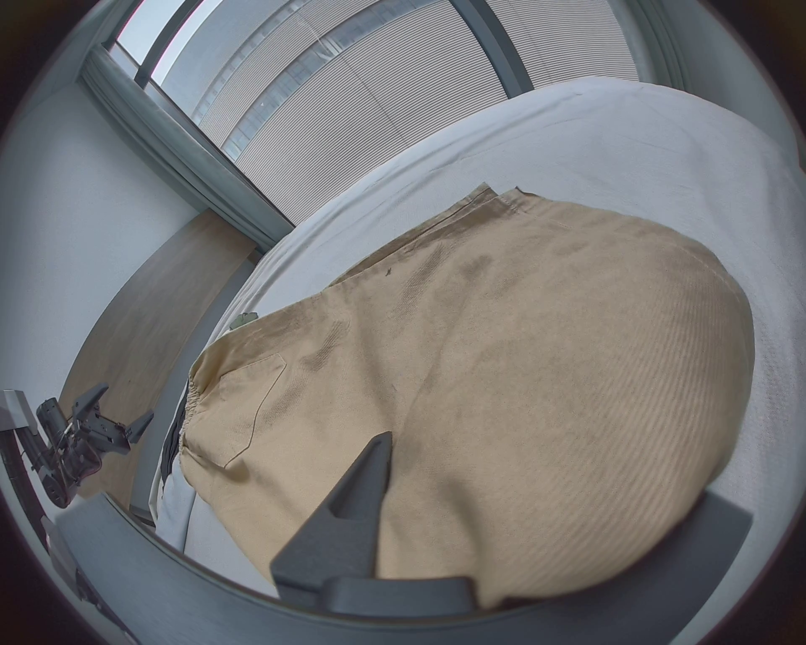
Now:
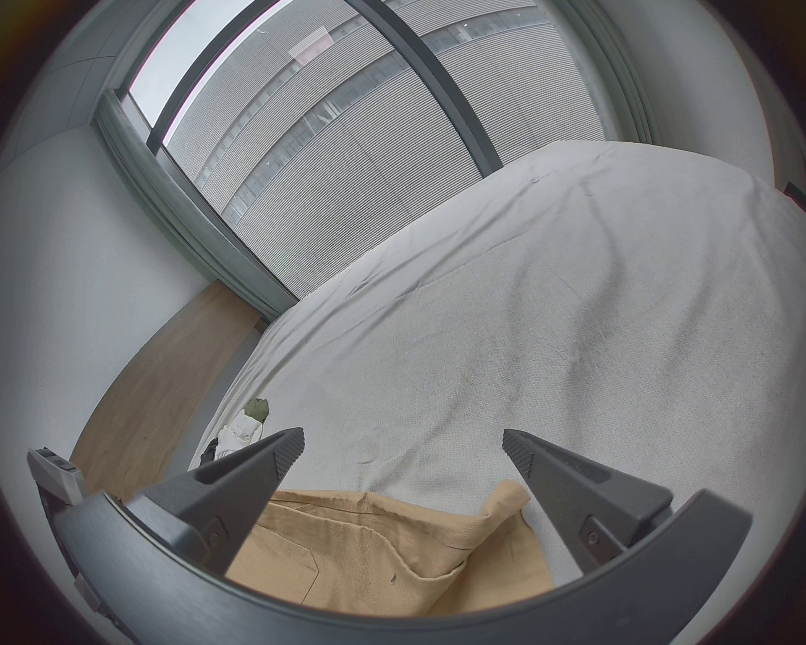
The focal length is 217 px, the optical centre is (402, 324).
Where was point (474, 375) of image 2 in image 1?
[582, 201]
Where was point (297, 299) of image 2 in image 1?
[295, 225]
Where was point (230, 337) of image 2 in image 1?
[222, 268]
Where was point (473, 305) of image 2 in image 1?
[546, 155]
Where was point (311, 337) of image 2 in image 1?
[314, 240]
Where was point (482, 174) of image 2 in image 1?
[510, 96]
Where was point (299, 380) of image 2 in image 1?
[298, 279]
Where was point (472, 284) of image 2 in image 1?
[535, 145]
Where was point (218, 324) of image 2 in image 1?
[208, 254]
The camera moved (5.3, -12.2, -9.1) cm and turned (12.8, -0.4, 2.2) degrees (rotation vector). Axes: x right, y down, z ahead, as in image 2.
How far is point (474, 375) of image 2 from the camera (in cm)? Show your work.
In image 1: (582, 201)
Lens distortion: too large to triangulate
Estimated depth ~ 22.4 cm
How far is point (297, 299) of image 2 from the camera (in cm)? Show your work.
In image 1: (295, 225)
Lens distortion: too large to triangulate
Estimated depth ~ 135.0 cm
